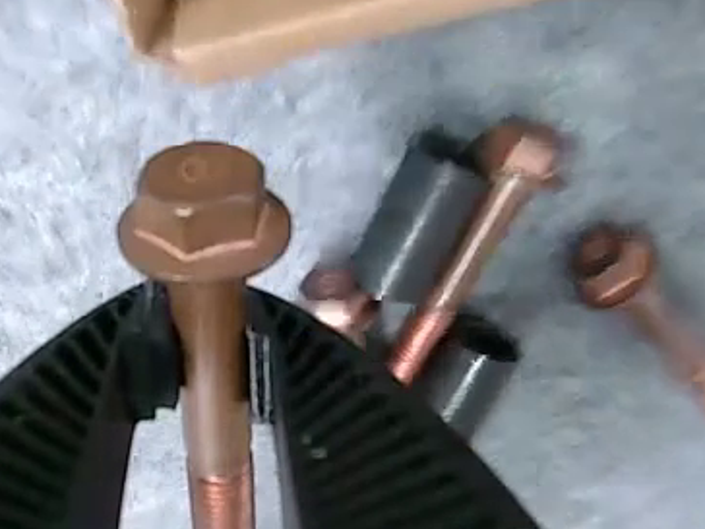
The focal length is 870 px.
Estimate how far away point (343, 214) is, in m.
0.204
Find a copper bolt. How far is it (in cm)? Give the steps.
Position in the image: (332, 297)
Opposite edges: (310, 272), (367, 328)
Span in pixels = √((367 - 310)² + (328 - 272)²) = 80 px
True span ≈ 1.9 cm
Depth = focal length × true span / span in pixels = 870 × 1.9 / 80 = 20.7 cm
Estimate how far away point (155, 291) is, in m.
0.124
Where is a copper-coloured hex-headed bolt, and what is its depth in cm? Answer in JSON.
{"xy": [613, 258], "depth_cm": 20.0}
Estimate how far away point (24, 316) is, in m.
0.213
